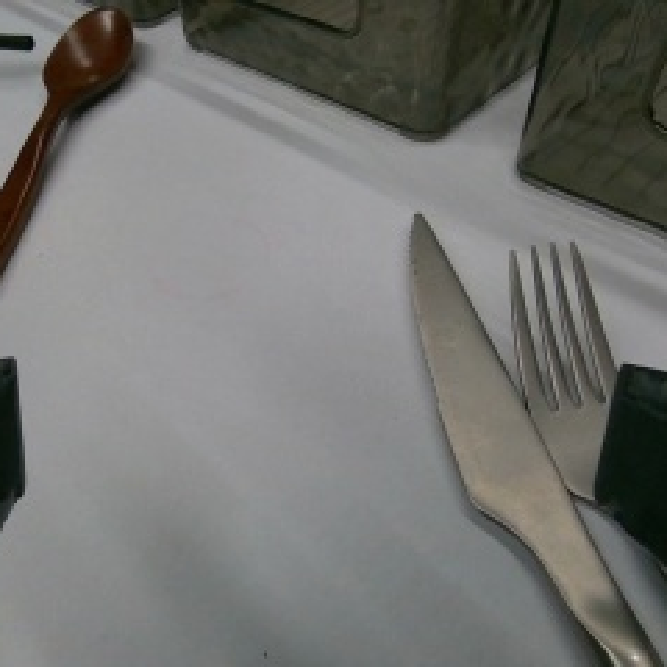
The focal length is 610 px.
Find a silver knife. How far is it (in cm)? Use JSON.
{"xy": [509, 479], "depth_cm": 13.4}
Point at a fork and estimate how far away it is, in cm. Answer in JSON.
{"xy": [568, 379], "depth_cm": 15.1}
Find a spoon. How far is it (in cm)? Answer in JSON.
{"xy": [90, 56], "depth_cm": 27.0}
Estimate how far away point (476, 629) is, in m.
0.118
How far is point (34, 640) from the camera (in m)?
0.128
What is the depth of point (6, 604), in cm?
13.3
